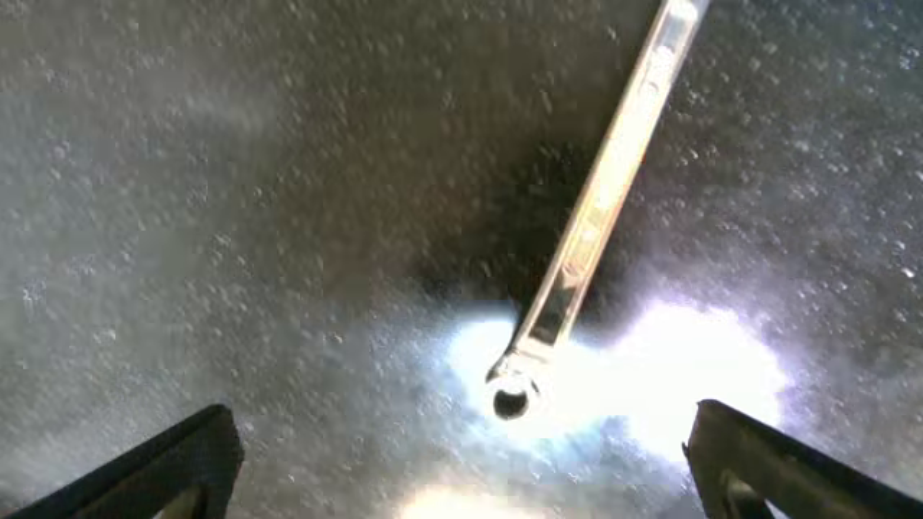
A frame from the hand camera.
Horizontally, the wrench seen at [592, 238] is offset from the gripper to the right.
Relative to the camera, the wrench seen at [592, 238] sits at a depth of 6 inches.
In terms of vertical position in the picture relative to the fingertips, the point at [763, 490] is further down.
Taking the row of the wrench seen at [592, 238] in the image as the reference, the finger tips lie below it.
